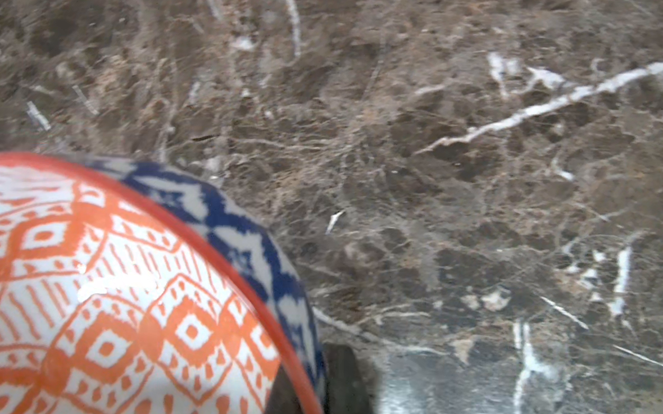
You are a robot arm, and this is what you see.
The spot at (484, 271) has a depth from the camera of 0.25 m.
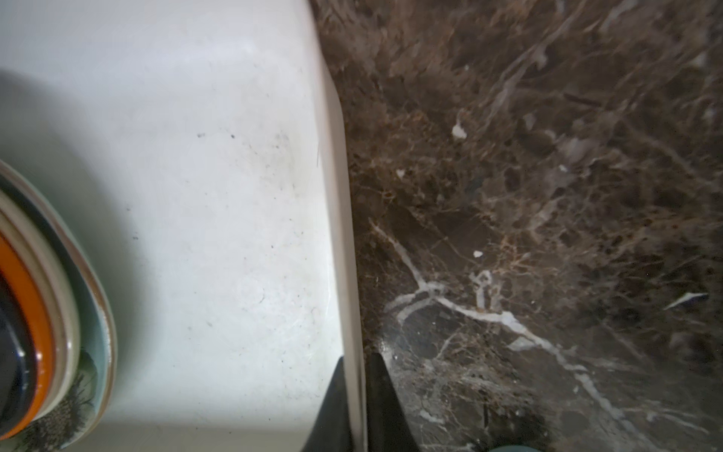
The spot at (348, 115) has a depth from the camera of 0.12 m.
